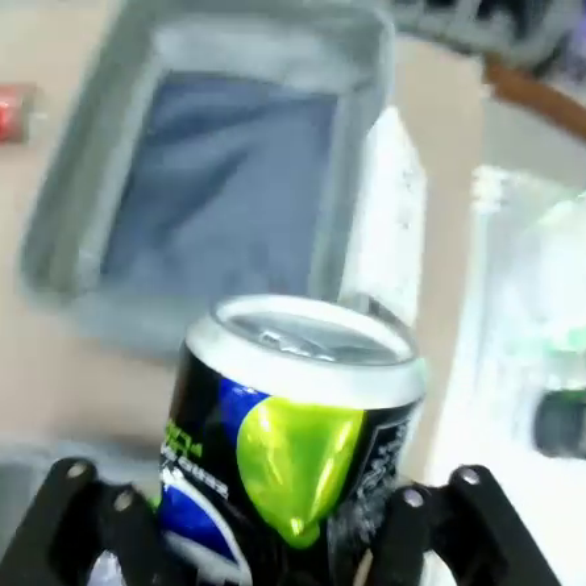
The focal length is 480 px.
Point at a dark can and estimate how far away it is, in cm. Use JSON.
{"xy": [287, 436], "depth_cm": 8.7}
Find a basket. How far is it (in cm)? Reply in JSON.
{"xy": [78, 224], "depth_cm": 35.2}
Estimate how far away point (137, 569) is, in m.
0.083
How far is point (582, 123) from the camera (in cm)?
119.9
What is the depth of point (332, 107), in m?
0.398
